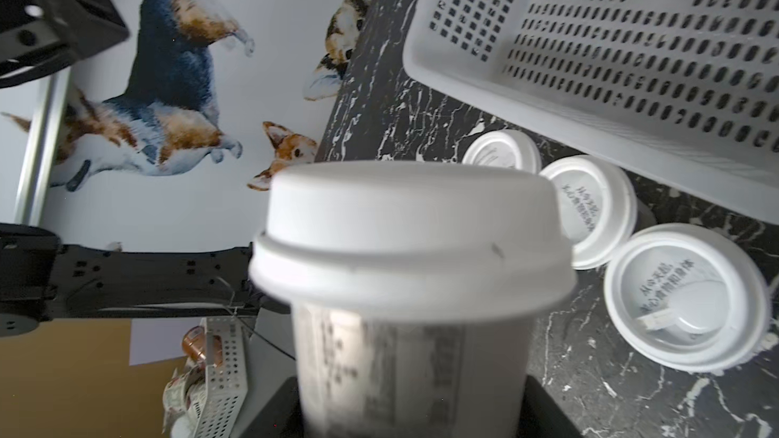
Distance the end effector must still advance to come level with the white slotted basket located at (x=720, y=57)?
20.3 cm
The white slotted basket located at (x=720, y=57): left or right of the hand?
right
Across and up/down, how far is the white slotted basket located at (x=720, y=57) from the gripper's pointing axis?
right: 21.8 cm, up: 5.4 cm
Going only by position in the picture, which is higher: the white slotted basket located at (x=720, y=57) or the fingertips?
the white slotted basket located at (x=720, y=57)
